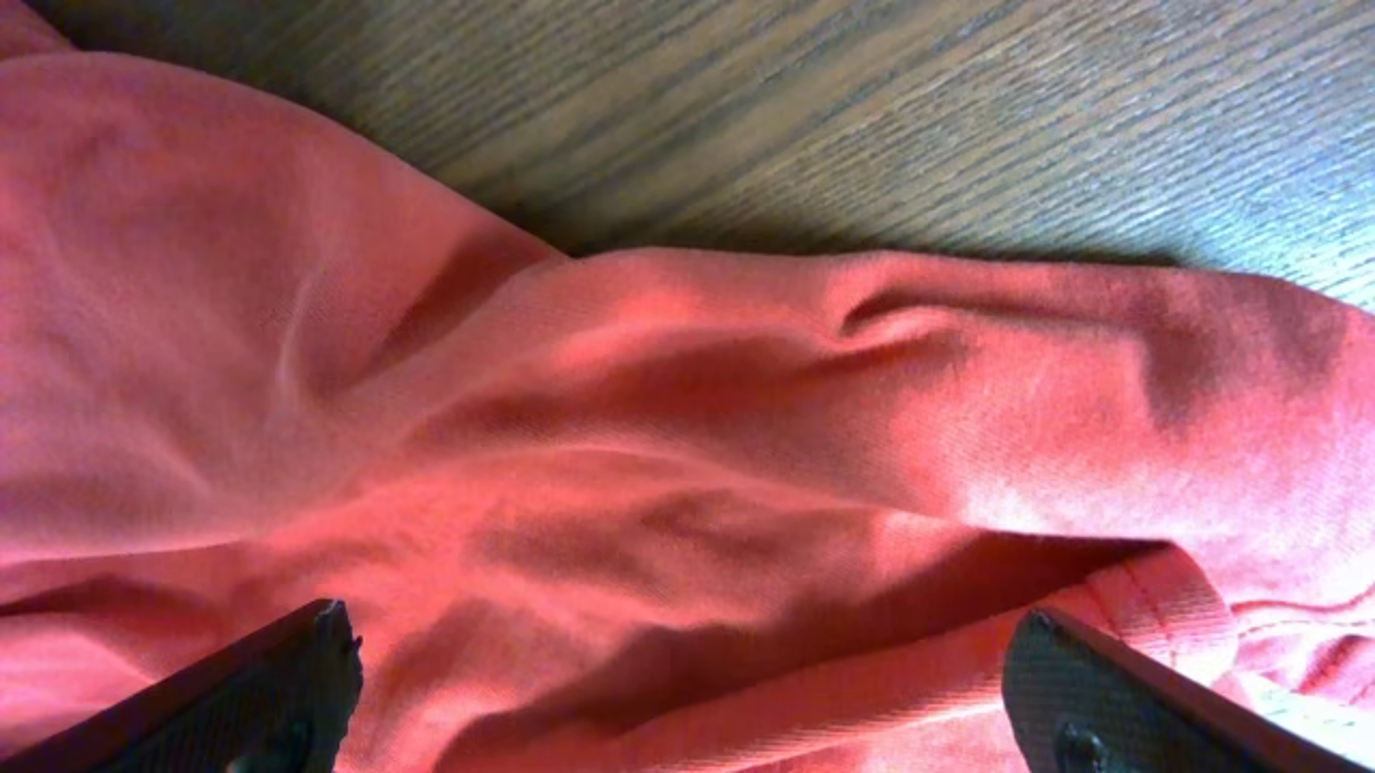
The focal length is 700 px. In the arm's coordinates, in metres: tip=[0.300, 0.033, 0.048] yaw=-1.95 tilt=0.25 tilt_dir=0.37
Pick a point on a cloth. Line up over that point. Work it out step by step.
Cloth: at (690, 490)
Where the gripper would land: (726, 486)
Offset right in the picture ≈ -0.009 m
Offset up in the picture ≈ -0.002 m
Picture right, in the arm's axes = (cos(yaw), sin(yaw)) = (cos(-1.95), sin(-1.95)) = (-0.370, -0.929)
Picture up, in the arm's axes = (-sin(yaw), cos(yaw)) = (0.929, -0.370)
Move = offset right × picture right + offset up × picture up = -0.009 × (-0.370, -0.929) + (-0.002) × (0.929, -0.370) = (0.001, 0.009) m
Target = tip + move = (0.300, 0.033) + (0.001, 0.009) = (0.301, 0.042) m
Length of the move = √(0.001² + 0.009²) = 0.009 m
Lined up before moving (within 0.02 m)? 0.009 < 0.02, so yes
